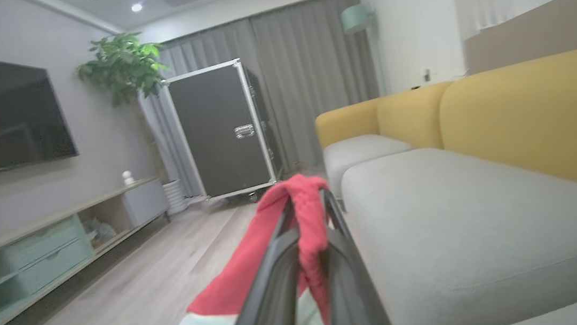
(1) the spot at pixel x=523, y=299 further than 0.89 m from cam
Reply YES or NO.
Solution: NO
